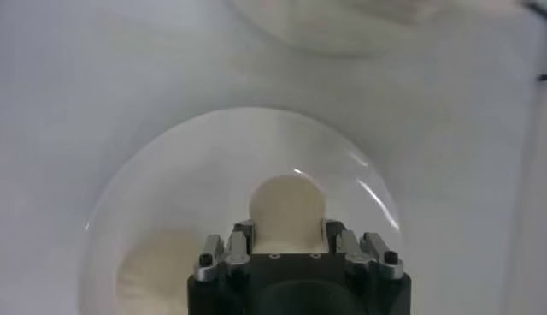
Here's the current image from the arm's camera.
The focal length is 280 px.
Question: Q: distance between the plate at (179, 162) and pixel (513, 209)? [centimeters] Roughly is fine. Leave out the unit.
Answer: 36

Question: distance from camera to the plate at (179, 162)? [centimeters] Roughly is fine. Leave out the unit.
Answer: 26

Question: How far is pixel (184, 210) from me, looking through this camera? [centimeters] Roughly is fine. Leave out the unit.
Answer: 26

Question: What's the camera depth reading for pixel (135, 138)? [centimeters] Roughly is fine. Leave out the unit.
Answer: 26

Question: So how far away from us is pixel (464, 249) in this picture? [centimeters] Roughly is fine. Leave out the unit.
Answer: 31

